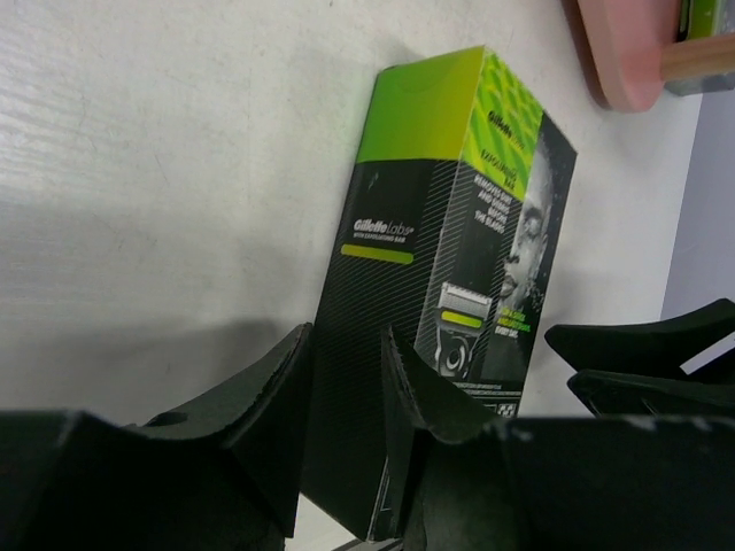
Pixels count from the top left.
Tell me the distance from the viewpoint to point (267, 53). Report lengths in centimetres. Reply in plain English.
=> Point (267, 53) is at a depth of 15.7 cm.
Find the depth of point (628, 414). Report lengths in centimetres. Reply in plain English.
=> Along the camera's viewing axis, point (628, 414) is 24.2 cm out.
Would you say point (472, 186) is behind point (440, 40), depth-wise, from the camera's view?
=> no
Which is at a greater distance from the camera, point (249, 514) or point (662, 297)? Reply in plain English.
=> Between point (249, 514) and point (662, 297), the one lying at greater depth is point (662, 297).
